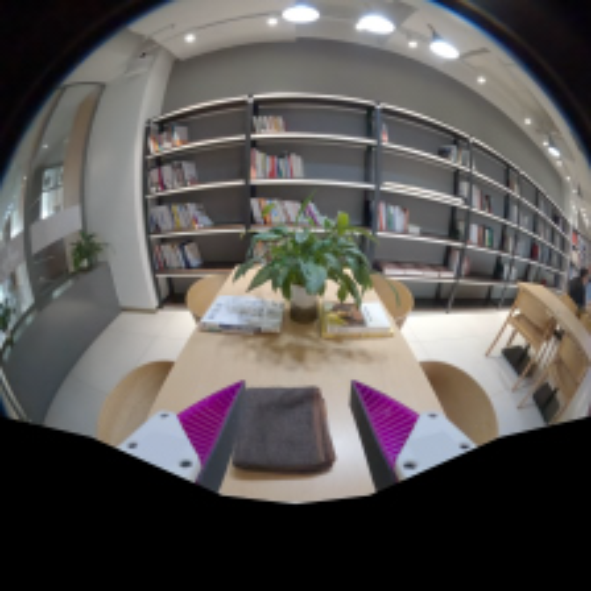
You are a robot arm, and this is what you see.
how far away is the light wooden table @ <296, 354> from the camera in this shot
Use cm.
61.6 centimeters
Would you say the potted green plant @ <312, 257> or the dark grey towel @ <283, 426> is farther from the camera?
the potted green plant
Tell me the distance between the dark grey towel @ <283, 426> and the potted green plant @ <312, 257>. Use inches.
16.9 inches
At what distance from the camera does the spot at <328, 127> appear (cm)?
167.9 centimeters
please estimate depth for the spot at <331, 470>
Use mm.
318 millimeters
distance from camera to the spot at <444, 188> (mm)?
1860 millimeters
